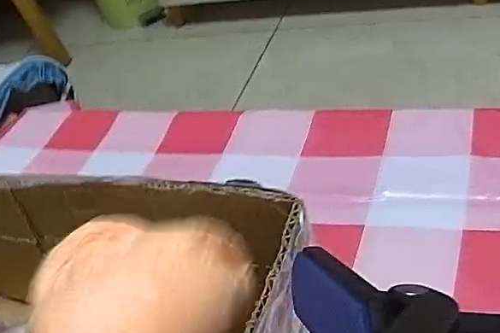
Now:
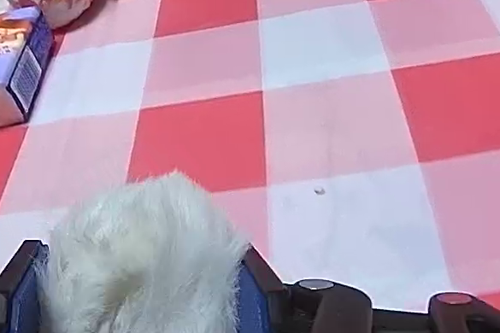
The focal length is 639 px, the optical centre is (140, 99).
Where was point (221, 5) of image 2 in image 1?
out of view
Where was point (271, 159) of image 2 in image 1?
out of view
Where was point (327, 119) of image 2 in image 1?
out of view
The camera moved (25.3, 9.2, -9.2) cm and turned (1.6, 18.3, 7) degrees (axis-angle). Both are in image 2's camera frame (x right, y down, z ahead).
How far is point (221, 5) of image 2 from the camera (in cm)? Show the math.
Same point in image 1: out of view, so can't triangulate
Depth ≈ 31.8 cm
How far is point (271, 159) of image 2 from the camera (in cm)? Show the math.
Same point in image 1: out of view, so can't triangulate
Depth ≈ 22.2 cm
